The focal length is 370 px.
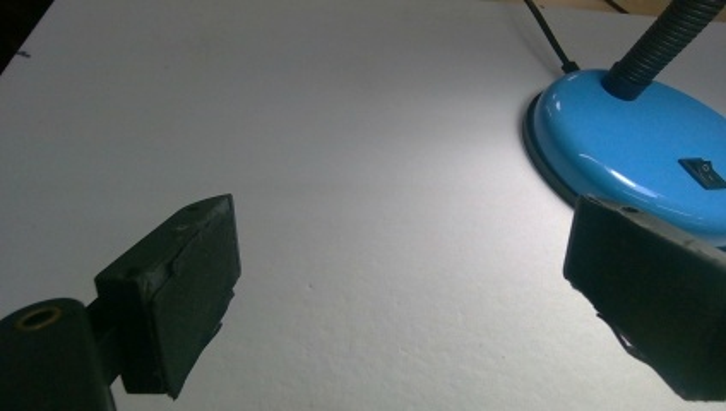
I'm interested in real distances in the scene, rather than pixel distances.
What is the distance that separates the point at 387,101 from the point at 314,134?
0.058m

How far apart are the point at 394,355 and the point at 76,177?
0.528 feet

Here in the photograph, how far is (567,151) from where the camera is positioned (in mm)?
202

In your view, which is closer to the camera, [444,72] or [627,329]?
[627,329]

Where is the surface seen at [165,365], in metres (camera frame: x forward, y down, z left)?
(0.062, 0.027, 0.033)

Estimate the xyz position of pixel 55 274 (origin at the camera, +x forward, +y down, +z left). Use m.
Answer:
(0.140, 0.026, 0.117)

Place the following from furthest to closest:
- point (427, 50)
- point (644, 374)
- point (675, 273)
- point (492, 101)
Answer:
1. point (427, 50)
2. point (492, 101)
3. point (644, 374)
4. point (675, 273)

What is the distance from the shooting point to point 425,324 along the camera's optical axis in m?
0.149

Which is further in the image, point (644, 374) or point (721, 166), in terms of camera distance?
point (721, 166)

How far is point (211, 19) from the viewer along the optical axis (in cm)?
26.6

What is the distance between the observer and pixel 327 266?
0.521ft

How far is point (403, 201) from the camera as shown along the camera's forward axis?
18.7 centimetres

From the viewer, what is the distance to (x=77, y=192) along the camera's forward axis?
16.3 centimetres

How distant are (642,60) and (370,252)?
0.200m

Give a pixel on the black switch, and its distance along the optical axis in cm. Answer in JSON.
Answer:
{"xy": [702, 172], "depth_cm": 19.6}

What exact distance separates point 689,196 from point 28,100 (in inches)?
13.55

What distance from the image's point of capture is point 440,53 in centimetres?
28.3

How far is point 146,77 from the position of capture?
0.217m
